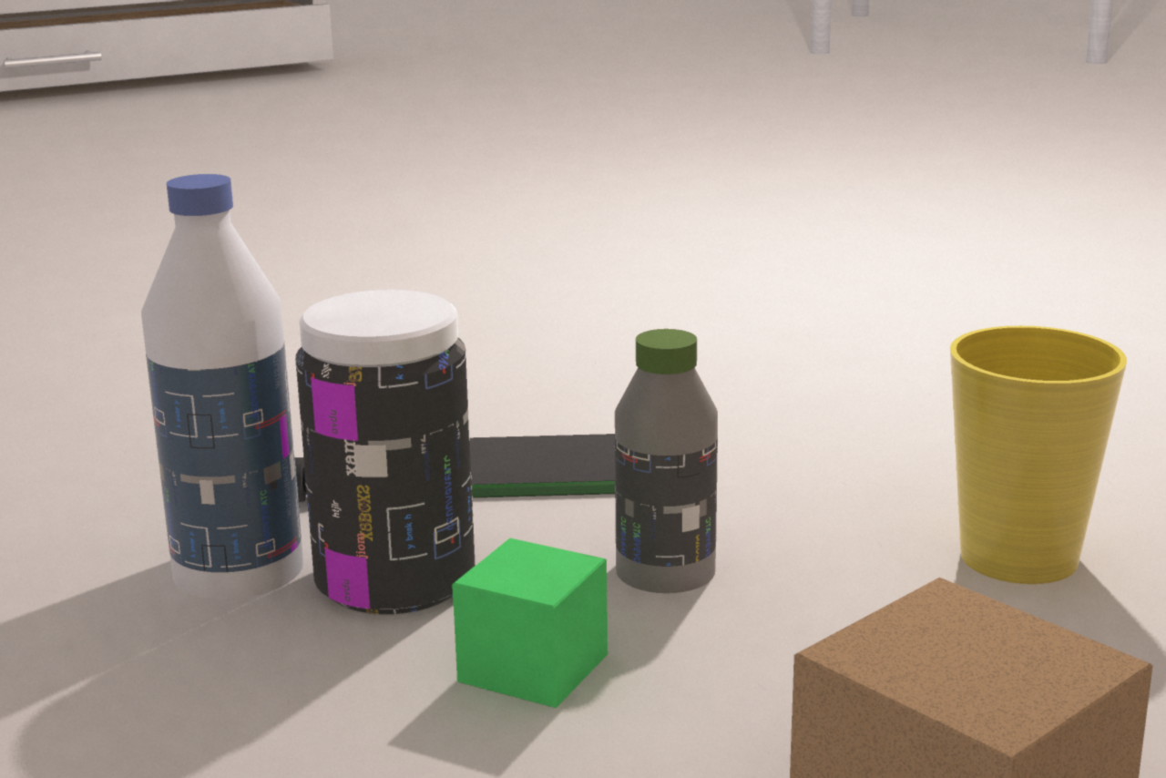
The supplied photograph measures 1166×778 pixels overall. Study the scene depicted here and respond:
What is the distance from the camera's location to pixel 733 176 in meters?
1.628

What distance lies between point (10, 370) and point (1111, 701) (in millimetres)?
820

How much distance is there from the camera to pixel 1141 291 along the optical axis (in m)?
1.255

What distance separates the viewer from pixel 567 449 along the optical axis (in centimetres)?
95.9

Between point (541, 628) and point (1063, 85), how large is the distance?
1577 mm

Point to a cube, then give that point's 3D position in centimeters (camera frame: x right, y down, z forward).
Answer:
[531, 621], at (-2.2, 10.1, 69.9)

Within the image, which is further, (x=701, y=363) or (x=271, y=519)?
(x=701, y=363)

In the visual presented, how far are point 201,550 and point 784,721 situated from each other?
301 mm

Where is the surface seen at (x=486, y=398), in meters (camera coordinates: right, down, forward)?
(-0.063, 0.006, 1.062)

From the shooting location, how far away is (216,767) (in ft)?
2.203

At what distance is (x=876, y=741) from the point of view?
56.8 centimetres

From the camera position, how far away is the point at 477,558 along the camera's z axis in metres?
0.846

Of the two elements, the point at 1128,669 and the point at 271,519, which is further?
the point at 271,519

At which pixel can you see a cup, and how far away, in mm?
(1029, 445), 775 mm

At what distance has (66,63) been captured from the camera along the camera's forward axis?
2024 mm

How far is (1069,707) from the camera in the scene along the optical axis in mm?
552

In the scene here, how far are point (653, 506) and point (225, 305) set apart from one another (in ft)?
0.744

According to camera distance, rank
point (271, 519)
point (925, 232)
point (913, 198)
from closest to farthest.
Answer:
point (271, 519), point (925, 232), point (913, 198)

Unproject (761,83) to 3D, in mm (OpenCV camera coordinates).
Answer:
(233, -397, 2103)
